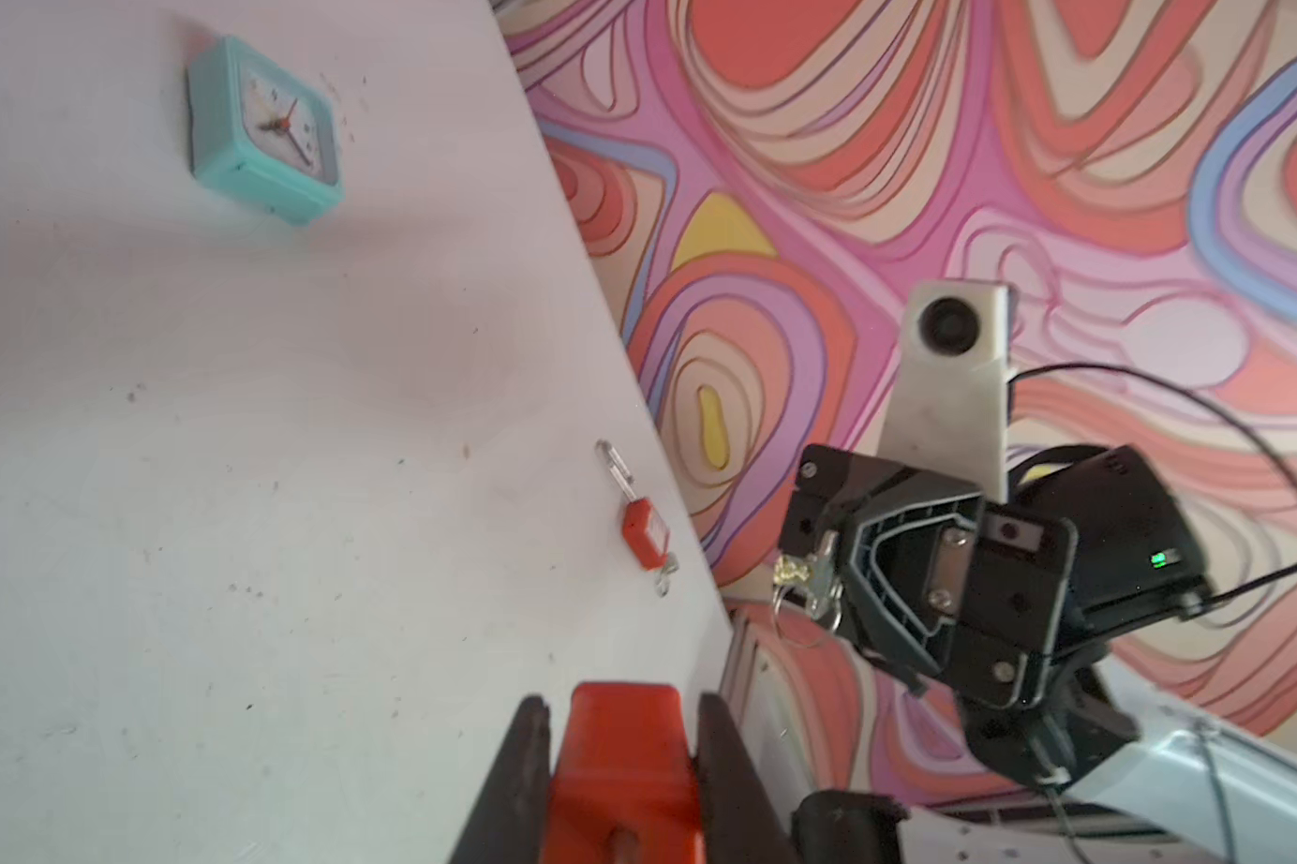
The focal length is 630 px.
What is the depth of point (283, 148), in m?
0.297
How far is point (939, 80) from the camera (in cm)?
58.9
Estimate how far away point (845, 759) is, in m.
0.770
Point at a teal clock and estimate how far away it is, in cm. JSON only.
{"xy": [261, 122], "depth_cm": 29.1}
